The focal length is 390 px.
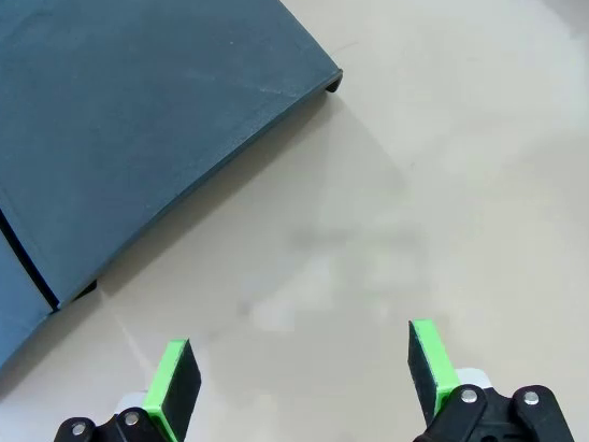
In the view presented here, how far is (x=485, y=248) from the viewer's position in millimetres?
230

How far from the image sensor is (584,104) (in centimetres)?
22.7

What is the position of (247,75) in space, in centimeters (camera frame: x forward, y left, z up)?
(19.7, 2.5, 7.7)

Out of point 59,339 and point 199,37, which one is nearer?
point 199,37

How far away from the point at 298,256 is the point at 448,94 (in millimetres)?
152

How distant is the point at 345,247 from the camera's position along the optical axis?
0.245 metres

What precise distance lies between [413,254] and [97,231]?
0.627ft

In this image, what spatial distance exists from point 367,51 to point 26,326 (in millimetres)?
301

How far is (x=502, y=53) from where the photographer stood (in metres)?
0.242

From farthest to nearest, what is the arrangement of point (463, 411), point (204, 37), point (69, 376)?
1. point (69, 376)
2. point (204, 37)
3. point (463, 411)

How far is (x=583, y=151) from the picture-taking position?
0.224 m

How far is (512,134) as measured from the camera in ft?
0.770

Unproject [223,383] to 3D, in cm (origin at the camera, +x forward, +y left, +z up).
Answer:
(24.7, 4.9, -11.0)

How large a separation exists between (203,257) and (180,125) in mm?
97

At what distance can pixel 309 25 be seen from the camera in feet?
0.880

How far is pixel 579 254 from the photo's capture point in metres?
0.217

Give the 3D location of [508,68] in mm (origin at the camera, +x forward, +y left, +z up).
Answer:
(240, -156, 112)

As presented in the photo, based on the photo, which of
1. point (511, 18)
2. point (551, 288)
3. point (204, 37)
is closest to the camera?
point (204, 37)

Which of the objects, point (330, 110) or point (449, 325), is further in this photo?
point (330, 110)

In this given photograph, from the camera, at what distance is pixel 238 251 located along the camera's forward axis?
256 mm

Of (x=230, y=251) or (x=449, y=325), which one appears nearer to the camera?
(x=449, y=325)

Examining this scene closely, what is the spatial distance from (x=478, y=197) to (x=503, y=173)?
0.083 ft

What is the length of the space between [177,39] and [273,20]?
0.054 m
